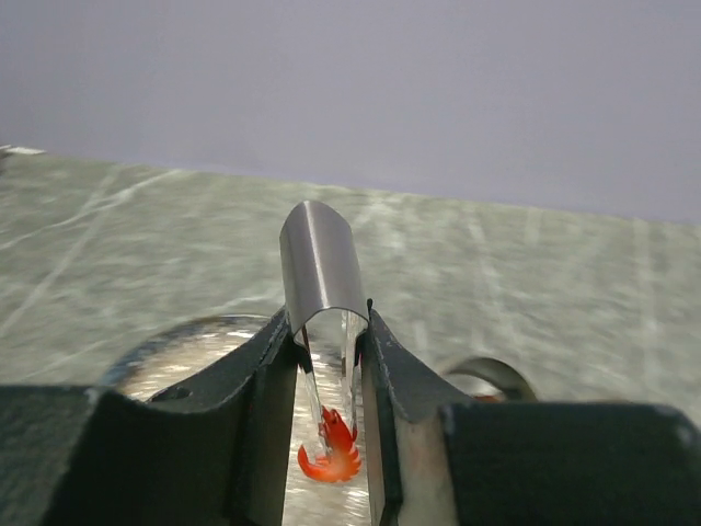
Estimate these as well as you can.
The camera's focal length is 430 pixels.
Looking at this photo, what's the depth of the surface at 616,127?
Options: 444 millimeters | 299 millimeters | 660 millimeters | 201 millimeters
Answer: 444 millimeters
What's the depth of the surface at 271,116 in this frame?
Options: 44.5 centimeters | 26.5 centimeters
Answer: 44.5 centimeters
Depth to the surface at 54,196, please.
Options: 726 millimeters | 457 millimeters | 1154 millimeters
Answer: 457 millimeters
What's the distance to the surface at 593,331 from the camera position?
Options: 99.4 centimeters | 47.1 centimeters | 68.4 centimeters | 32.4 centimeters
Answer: 47.1 centimeters
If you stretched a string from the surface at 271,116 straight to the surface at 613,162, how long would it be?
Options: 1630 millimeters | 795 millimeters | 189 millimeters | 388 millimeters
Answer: 388 millimeters
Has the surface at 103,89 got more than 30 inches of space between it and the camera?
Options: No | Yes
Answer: No
